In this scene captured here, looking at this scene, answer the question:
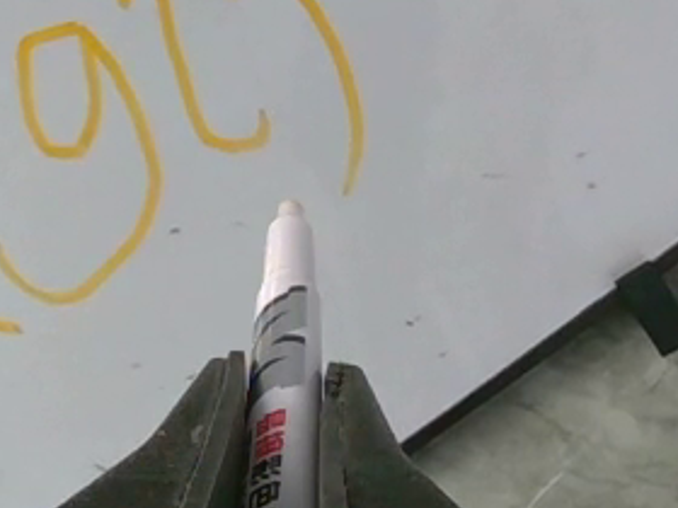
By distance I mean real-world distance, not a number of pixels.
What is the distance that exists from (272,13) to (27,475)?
0.596ft

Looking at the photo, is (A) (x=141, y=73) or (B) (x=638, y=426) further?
(B) (x=638, y=426)

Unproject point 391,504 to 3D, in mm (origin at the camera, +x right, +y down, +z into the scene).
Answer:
(4, 22, 92)

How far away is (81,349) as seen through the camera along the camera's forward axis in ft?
1.142

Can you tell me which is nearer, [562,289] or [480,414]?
[562,289]

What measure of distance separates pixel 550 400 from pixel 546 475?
2.6cm

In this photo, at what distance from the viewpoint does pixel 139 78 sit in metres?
0.317

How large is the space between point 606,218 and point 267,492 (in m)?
0.237

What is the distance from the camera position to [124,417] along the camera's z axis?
356 millimetres

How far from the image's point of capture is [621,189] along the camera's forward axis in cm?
32.3

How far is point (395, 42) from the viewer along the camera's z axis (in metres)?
0.311

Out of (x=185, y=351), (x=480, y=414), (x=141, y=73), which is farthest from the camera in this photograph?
(x=480, y=414)

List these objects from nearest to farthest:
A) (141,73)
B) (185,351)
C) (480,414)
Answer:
(141,73) < (185,351) < (480,414)

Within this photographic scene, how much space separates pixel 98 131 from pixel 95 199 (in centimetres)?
2.2

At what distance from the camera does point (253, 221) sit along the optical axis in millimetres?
331

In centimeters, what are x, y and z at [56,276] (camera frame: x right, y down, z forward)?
(-9.2, 0.7, 34.0)

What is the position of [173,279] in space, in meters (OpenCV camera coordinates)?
(-0.054, 0.008, 0.339)

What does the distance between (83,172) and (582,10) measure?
159 mm

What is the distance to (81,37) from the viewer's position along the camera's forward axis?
31.4 centimetres

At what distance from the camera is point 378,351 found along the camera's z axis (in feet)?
1.130

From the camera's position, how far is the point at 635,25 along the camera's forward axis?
306 millimetres

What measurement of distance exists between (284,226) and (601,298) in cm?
18.2
